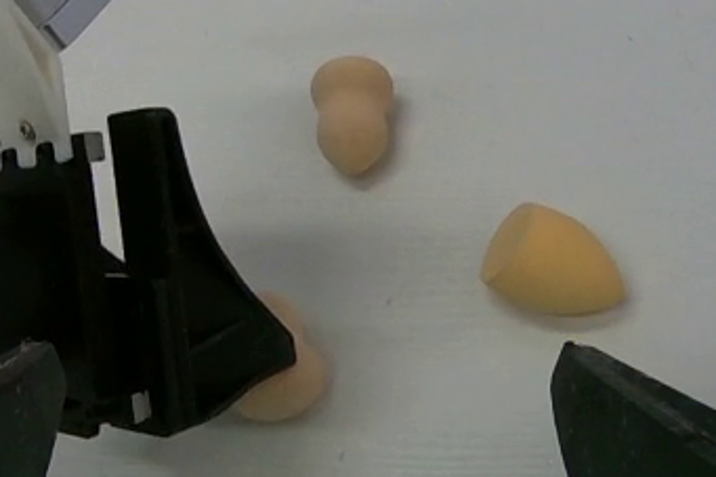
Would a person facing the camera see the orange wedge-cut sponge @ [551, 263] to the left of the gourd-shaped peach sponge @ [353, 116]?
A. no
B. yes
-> B.
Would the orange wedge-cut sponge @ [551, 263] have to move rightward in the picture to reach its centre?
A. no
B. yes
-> A.
